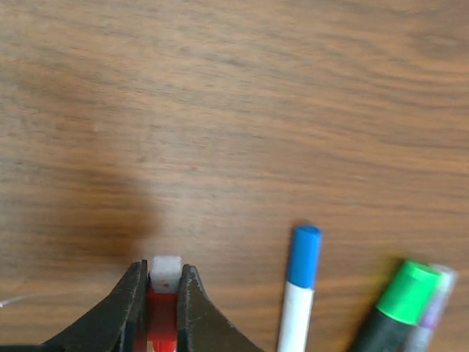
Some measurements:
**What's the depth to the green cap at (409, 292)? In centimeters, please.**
About 21.0 centimeters from the camera.

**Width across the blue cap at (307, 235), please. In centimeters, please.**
About 1.3 centimeters.

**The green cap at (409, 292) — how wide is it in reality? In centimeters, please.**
Looks like 2.1 centimeters.

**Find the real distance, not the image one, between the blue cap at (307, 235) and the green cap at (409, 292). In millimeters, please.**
I'd say 76 millimeters.

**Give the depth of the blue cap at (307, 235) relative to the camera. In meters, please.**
I'd say 0.186 meters.

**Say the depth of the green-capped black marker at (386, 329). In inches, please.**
8.5 inches, roughly.

